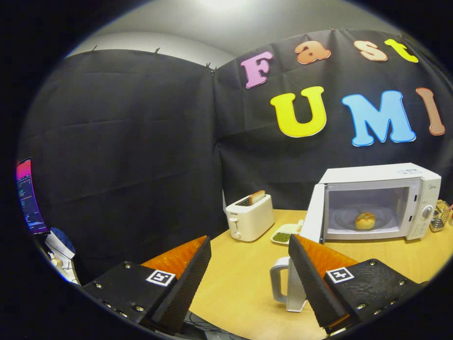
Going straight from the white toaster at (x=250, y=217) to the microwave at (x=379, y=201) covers 53.7 centimetres.
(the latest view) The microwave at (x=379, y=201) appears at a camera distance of 40.0 centimetres.
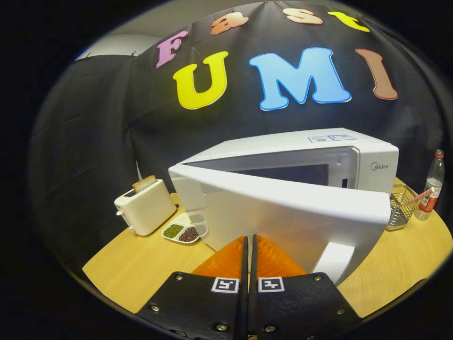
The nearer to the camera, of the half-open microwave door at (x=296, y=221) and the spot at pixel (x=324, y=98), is the half-open microwave door at (x=296, y=221).
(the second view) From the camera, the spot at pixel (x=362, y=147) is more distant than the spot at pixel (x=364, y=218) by 8.4 centimetres.
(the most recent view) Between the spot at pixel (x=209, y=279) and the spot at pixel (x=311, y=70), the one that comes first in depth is the spot at pixel (x=209, y=279).
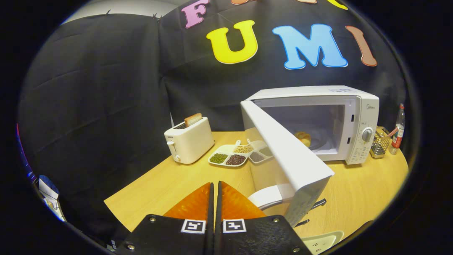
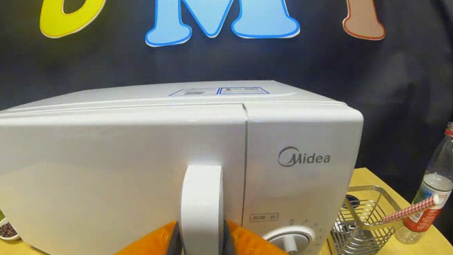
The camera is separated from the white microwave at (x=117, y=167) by 11.4 centimetres.
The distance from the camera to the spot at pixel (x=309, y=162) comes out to 11.3 centimetres.
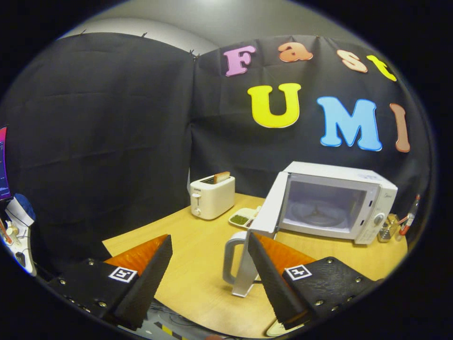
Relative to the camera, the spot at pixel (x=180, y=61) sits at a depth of 82.8 centimetres.
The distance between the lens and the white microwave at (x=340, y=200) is 50.7 centimetres.
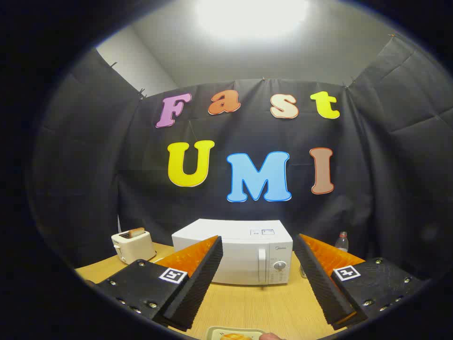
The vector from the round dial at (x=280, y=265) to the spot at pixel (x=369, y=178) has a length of 74.4 centimetres.
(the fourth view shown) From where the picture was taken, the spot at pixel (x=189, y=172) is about 11.0 centimetres away.
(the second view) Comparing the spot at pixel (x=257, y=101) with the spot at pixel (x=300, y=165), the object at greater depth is the spot at pixel (x=257, y=101).
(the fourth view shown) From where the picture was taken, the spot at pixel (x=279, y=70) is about 46.7 centimetres away.
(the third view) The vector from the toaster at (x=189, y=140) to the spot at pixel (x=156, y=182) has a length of 22.9 centimetres.
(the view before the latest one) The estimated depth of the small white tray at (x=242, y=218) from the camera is 58.6 centimetres.
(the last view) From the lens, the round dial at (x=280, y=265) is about 36.8 centimetres away.
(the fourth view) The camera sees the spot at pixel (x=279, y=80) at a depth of 47.2 centimetres.
